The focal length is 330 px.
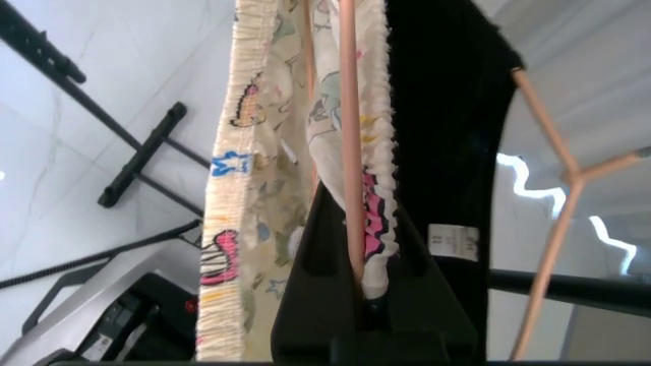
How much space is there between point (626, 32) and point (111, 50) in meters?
1.453

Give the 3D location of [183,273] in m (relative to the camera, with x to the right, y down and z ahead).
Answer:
(-0.346, 0.227, 0.813)

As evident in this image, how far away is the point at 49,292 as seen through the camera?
0.948m

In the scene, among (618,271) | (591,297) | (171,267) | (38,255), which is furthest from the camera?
(618,271)

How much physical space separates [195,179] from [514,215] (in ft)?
3.988

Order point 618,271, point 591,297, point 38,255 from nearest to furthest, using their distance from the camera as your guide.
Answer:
point 591,297
point 38,255
point 618,271

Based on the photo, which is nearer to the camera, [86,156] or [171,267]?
[171,267]

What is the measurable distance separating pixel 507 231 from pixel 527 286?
1160 mm

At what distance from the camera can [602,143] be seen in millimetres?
1001

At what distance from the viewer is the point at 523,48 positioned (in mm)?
872

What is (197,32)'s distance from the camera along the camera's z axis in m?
1.190

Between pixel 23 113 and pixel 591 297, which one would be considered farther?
pixel 23 113

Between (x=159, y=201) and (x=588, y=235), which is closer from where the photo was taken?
(x=159, y=201)

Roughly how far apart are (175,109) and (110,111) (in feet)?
0.694

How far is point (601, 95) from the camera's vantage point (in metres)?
0.878

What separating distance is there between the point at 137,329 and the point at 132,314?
0.146 ft

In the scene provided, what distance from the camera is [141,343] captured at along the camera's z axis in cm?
79.0

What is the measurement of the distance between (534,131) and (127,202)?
1389 mm

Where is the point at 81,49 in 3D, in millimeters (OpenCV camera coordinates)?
(-814, -453, 1095)

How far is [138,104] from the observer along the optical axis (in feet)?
3.614

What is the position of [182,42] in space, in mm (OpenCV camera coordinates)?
(-505, -508, 1174)

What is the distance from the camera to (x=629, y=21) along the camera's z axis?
687mm

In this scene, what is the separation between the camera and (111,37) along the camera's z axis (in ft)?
3.677
